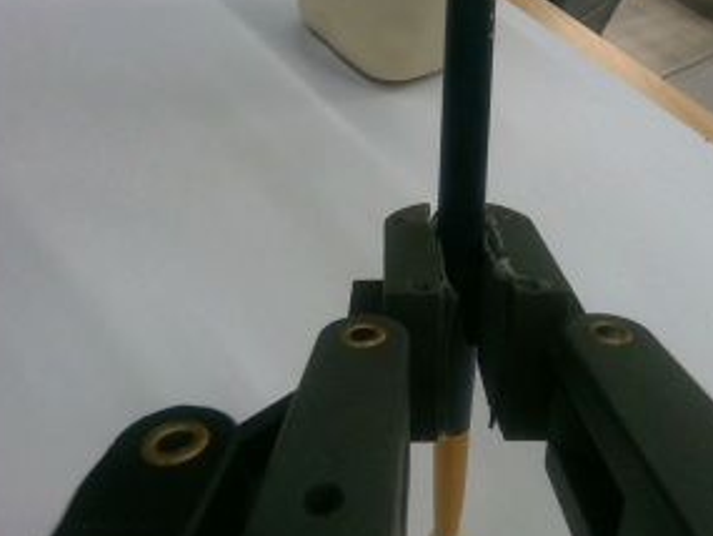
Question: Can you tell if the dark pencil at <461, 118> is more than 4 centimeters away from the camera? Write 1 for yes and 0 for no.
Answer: 1

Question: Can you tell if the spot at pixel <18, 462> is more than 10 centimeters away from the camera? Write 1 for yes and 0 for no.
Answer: 1

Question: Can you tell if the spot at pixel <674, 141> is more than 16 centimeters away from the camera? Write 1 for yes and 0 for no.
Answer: 1

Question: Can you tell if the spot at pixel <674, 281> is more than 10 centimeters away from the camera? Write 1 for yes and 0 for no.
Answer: 1

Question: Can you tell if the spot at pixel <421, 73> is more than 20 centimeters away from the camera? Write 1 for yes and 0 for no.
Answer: 1

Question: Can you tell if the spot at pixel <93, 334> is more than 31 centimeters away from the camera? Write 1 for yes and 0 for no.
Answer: 0

